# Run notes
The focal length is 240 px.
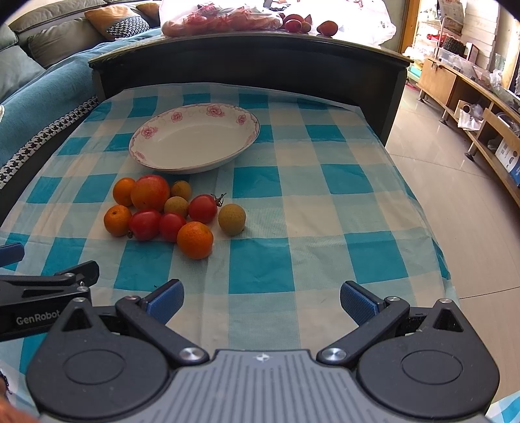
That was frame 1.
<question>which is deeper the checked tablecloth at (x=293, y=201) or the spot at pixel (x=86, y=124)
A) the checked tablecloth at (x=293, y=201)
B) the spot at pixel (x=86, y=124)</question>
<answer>B) the spot at pixel (x=86, y=124)</answer>
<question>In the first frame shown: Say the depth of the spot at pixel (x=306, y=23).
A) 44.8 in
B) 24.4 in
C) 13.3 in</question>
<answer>C) 13.3 in</answer>
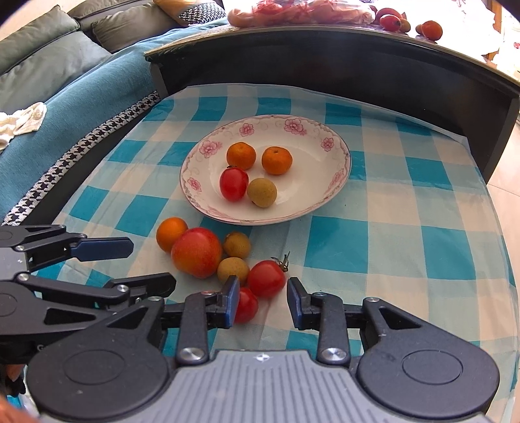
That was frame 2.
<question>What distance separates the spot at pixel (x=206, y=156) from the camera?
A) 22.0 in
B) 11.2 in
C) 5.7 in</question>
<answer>B) 11.2 in</answer>
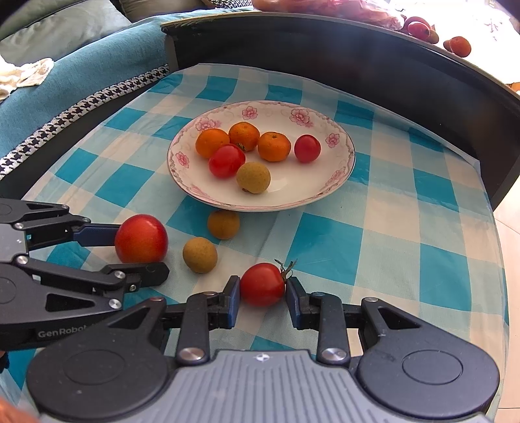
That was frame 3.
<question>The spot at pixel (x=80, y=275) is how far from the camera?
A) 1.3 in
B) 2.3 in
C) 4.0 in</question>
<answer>C) 4.0 in</answer>
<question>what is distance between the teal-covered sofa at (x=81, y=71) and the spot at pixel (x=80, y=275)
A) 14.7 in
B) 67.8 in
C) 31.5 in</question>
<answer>A) 14.7 in</answer>
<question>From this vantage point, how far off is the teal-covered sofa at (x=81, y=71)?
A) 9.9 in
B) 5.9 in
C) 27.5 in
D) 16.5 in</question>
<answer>A) 9.9 in</answer>
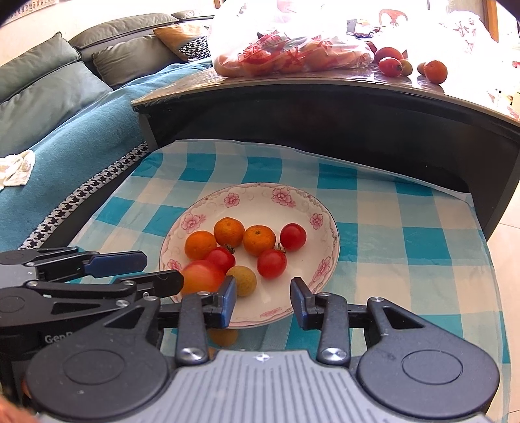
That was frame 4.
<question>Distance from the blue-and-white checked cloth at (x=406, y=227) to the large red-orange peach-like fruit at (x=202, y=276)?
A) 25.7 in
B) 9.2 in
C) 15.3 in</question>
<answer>B) 9.2 in</answer>
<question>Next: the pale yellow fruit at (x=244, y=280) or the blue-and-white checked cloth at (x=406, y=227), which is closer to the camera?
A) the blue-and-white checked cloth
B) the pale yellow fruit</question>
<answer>B) the pale yellow fruit</answer>
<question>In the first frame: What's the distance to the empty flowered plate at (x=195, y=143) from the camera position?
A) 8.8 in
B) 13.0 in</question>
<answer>B) 13.0 in</answer>
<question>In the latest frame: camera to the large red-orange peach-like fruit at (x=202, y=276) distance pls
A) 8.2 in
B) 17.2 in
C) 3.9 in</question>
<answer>A) 8.2 in</answer>
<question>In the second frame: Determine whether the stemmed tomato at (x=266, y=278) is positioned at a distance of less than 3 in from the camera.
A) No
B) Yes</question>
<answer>A) No</answer>
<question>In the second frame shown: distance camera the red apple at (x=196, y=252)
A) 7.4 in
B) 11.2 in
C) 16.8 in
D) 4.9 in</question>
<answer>A) 7.4 in</answer>
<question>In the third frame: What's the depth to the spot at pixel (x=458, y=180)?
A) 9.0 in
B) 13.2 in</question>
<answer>A) 9.0 in</answer>
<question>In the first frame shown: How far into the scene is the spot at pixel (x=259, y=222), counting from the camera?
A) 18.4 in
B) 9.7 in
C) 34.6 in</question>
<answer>B) 9.7 in</answer>
